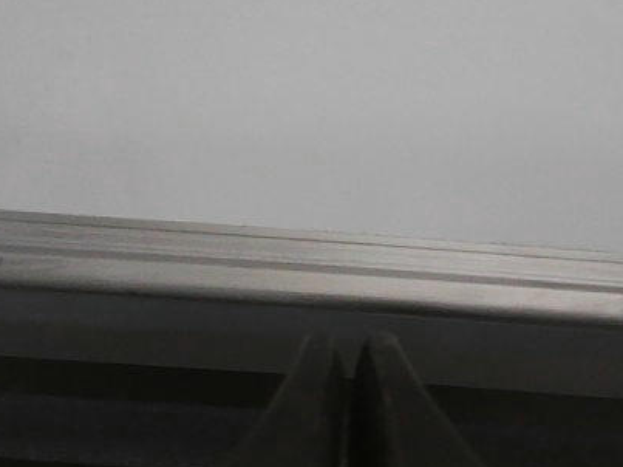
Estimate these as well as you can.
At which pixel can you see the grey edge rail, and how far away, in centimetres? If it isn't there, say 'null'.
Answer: column 322, row 266, 21.2 centimeters
